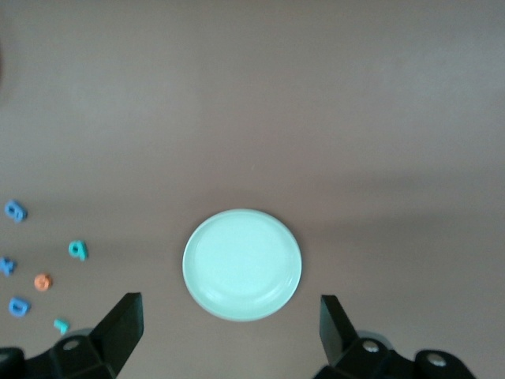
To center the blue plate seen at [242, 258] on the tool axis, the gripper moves 0.3 inches to the left and 3.9 inches down.
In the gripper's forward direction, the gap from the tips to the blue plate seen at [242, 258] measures 14.0 inches.
